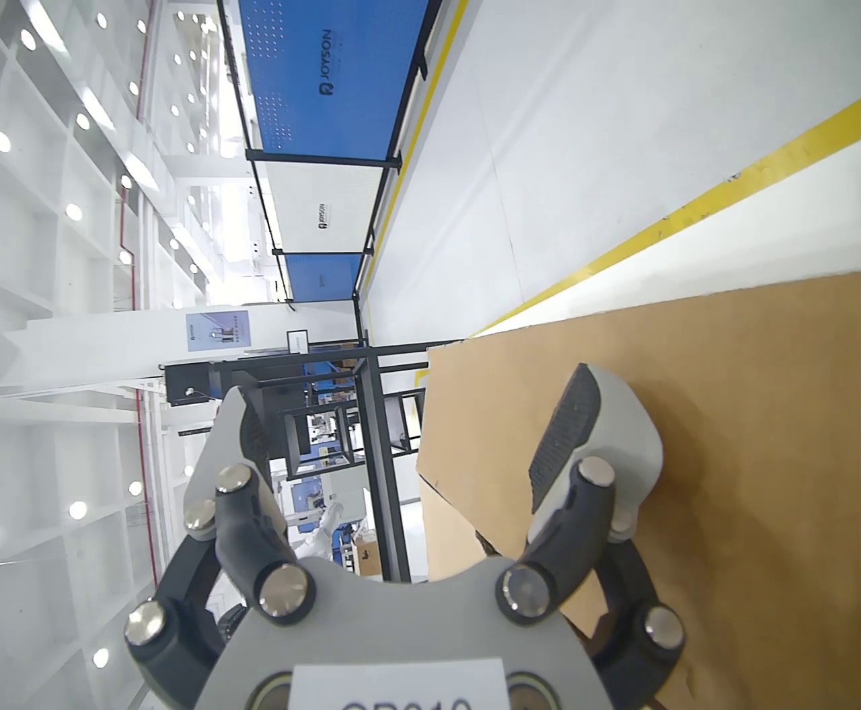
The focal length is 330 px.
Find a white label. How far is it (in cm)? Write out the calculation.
Pixel: (453, 684)
Endpoints: (291, 684), (506, 684)
Size in pixels = 506 - 291 = 215 px
Actual size ≈ 3.2 cm
Depth = focal length * actual size / size in pixels = 330 * 3.2 / 215 = 4.9 cm
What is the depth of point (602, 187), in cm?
98.4
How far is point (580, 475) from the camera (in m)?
0.073
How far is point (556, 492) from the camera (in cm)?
7.7
